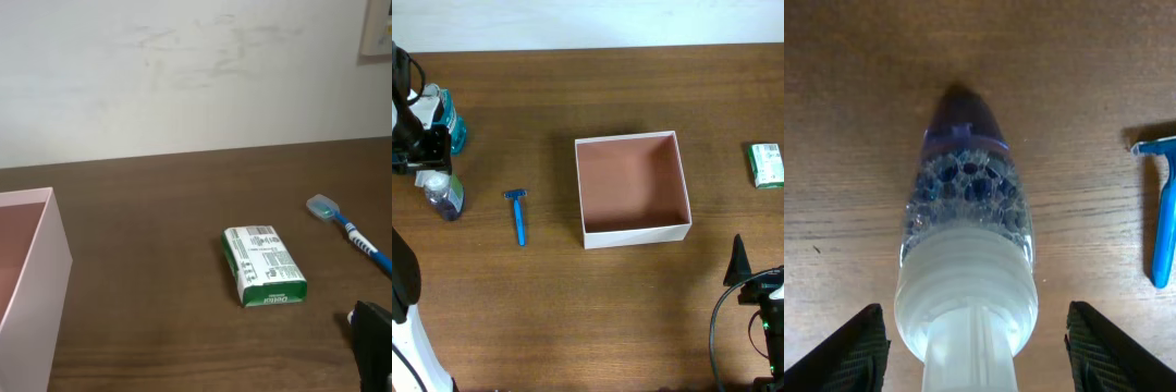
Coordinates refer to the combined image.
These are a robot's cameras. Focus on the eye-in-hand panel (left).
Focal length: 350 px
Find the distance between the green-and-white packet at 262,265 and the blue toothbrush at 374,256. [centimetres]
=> 12.1 cm
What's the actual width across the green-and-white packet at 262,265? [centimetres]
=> 5.7 cm
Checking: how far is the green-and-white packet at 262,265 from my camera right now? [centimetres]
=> 31.9 cm
